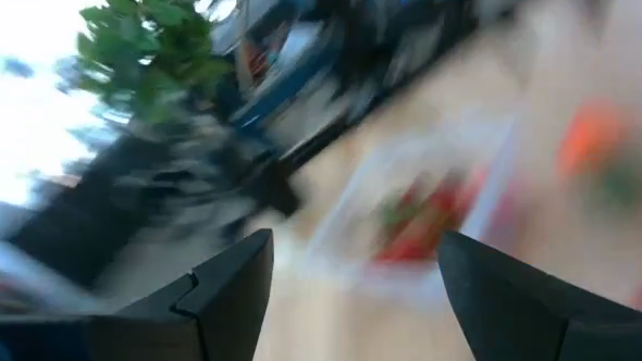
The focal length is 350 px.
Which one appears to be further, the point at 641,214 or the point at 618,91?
the point at 618,91

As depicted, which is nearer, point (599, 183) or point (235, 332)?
point (235, 332)

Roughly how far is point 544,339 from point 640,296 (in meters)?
0.185

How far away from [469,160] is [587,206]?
13.1 centimetres

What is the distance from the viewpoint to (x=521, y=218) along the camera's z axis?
27.9 centimetres

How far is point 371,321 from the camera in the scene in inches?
12.43

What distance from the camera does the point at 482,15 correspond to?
61.9 cm

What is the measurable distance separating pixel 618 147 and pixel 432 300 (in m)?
0.184

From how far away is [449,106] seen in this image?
1.656 feet

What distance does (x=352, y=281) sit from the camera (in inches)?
14.71

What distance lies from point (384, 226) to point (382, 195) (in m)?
0.053

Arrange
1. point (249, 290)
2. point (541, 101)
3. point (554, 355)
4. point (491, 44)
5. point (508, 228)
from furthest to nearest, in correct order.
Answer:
point (491, 44) → point (541, 101) → point (508, 228) → point (249, 290) → point (554, 355)

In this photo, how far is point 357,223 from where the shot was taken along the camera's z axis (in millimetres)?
427

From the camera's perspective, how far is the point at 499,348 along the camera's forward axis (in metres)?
0.075

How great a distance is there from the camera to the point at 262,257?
0.089 m

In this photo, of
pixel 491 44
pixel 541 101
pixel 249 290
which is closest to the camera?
pixel 249 290

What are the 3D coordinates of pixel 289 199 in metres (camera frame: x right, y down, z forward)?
(-0.051, 0.031, 0.584)

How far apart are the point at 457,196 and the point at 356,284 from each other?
13.6 cm

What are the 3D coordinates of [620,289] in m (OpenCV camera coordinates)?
(0.169, 0.062, 0.195)

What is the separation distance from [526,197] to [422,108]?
297 millimetres

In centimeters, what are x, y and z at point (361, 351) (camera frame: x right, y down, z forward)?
(3.5, 14.6, 29.8)

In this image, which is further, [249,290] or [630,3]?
[630,3]

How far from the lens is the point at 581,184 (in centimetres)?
26.2
